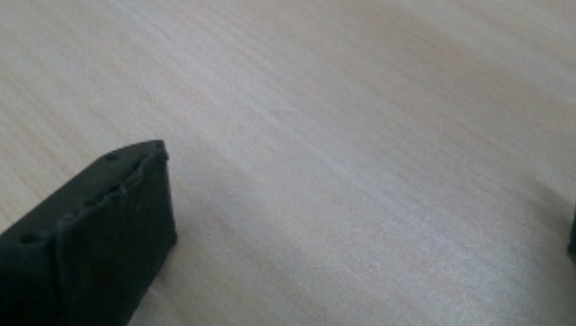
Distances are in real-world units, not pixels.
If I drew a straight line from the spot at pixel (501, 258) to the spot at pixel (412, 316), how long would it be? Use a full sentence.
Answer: The distance from the spot at pixel (501, 258) to the spot at pixel (412, 316) is 24 mm.
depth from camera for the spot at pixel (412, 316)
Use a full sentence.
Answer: The camera depth at the spot at pixel (412, 316) is 95 mm.
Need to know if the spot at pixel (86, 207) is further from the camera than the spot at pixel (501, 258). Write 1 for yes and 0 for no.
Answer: 0
